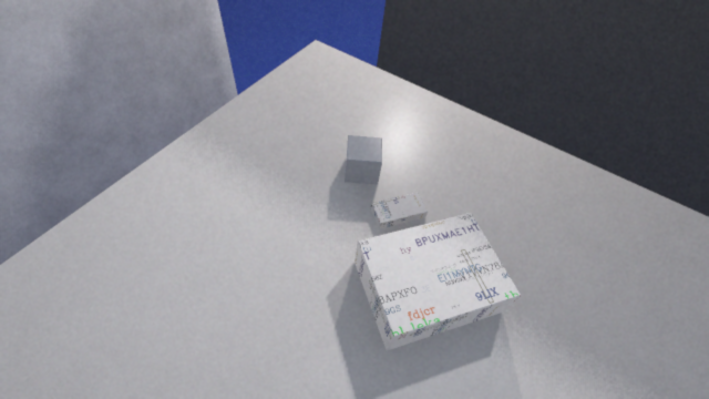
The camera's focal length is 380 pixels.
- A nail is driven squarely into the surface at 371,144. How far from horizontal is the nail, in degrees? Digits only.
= 90
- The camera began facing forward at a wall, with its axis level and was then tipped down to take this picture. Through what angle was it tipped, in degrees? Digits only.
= 54
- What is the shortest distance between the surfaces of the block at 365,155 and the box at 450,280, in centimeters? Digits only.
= 10
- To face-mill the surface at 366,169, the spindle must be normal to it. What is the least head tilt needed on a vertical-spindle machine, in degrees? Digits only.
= 90
